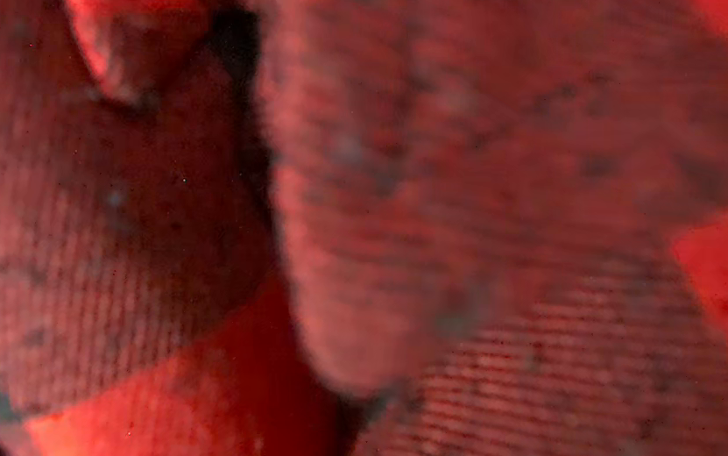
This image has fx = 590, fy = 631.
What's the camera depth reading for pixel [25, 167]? 5.2 cm
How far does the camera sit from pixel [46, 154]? 5.3 cm
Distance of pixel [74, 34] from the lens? 5.4 cm
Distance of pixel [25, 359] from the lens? 5.9 cm
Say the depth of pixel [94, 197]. 5.5 cm
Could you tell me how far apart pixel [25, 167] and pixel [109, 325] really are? 1.7 cm
